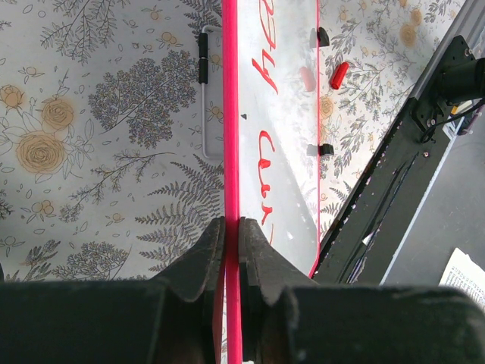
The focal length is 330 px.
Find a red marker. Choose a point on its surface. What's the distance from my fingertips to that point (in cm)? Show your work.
Where the fingertips would meet: at (236, 226), depth ≈ 14.9 cm
Red marker: at (336, 81), depth ≈ 45.9 cm
Ahead = object depth − fingertip depth = 45.9 − 14.9 = 31.0 cm
Right of the fingertips ≈ 13.8 cm
Down from the fingertips ≈ -16.6 cm
Total distance = √(ahead² + right² + down²) = √(31.0² + 13.8² + (-16.6)²) = 37.8 cm
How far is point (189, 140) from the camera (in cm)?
37.1
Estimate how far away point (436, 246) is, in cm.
57.4
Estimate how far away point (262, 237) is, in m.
0.113
